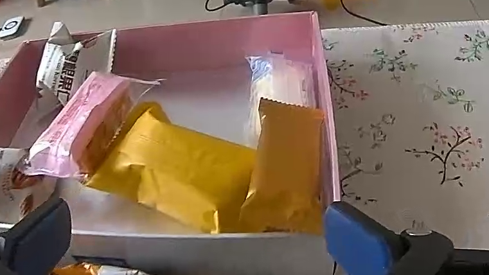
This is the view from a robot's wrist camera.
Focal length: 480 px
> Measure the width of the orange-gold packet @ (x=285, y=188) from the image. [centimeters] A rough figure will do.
4 cm
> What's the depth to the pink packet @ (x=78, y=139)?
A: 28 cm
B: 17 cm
A
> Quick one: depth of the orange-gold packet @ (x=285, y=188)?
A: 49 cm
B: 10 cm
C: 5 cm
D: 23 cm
D
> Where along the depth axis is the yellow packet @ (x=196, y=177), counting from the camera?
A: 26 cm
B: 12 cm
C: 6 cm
A
